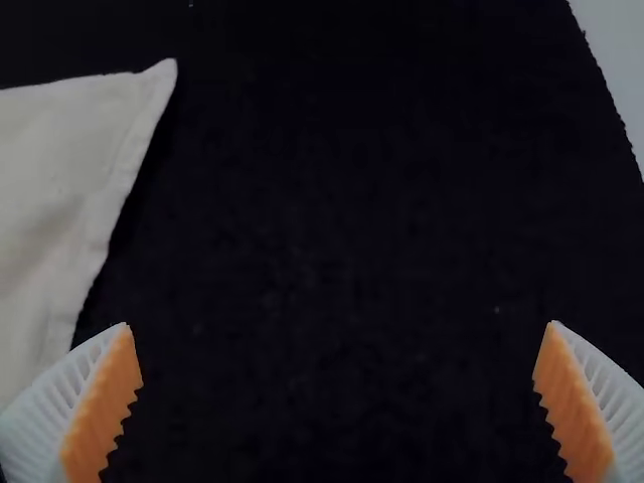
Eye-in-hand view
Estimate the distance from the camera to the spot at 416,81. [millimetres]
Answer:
about 279 mm
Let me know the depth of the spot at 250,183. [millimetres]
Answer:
about 256 mm
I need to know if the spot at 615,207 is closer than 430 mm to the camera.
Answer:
yes
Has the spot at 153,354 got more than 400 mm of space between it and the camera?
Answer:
no
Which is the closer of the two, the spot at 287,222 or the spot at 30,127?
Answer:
the spot at 287,222
